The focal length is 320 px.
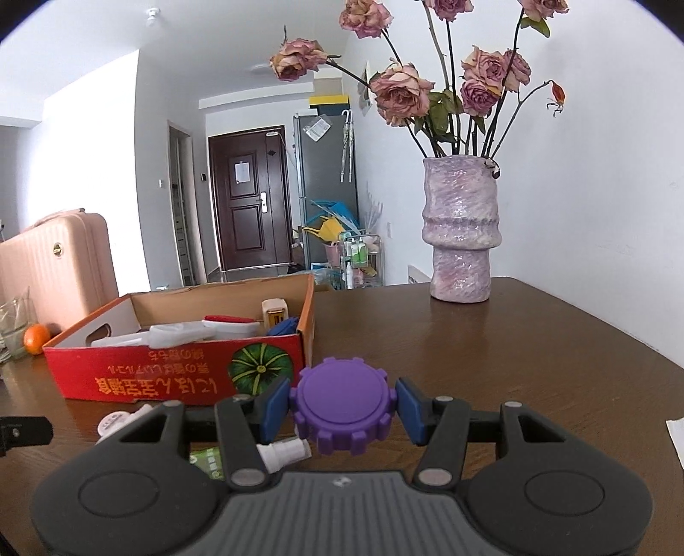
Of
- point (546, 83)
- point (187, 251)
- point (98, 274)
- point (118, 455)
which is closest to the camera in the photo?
point (118, 455)

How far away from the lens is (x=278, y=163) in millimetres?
4297

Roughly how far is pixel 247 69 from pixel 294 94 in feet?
3.197

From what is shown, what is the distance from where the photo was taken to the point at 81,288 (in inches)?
17.36

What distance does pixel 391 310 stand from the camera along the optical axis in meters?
0.496

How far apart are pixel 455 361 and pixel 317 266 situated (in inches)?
106.15

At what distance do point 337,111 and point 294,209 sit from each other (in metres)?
2.038

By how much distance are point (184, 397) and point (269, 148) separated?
15.509 ft

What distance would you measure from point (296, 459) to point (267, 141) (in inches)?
190.80

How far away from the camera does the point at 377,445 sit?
226 millimetres

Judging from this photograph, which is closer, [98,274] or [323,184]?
[98,274]

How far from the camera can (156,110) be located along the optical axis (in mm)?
2387

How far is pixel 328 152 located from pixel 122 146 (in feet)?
6.388

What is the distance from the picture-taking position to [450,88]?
1.245ft

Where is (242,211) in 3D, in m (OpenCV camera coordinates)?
(-1.518, -1.453, 4.456)

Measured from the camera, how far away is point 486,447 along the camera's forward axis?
0.676 ft

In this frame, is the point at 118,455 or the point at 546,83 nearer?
the point at 118,455

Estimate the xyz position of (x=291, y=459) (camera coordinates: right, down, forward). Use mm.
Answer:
(-35, 100, 195)

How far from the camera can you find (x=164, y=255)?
2.872 metres

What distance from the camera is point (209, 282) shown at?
406.1 centimetres

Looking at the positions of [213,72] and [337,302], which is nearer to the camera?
[337,302]

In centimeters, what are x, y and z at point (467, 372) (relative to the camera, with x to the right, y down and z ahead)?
(12.9, 6.6, 31.1)

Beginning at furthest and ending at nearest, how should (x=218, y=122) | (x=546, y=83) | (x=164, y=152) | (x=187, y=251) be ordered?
(x=218, y=122) → (x=187, y=251) → (x=164, y=152) → (x=546, y=83)
